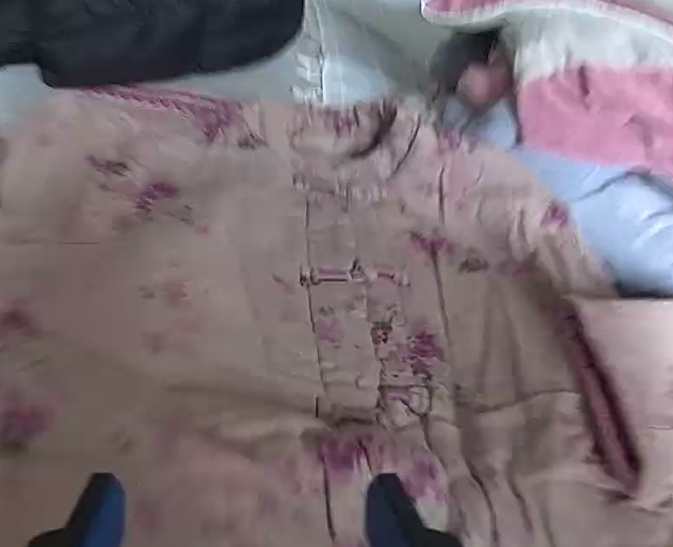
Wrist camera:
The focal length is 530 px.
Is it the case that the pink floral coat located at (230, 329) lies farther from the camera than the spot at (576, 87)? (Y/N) N
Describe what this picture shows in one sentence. A pale pinkish-beige garment with purple-pink flowers and a stand-up collar is laid out flat, with other fabric items around it and two dark gripper tips at the bottom edge.
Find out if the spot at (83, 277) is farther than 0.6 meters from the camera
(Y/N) N
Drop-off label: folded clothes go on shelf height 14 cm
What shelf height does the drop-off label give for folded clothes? 14 cm
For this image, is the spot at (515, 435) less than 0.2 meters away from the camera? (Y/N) N
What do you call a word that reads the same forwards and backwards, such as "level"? A word that reads the same in both directions is called a palindrome.
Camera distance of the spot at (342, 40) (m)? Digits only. 0.882
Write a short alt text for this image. A floral garment spread out in front of a gripper, with other cloth items behind it.
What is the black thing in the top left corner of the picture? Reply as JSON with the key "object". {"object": "dark piece of fabric or clothing"}
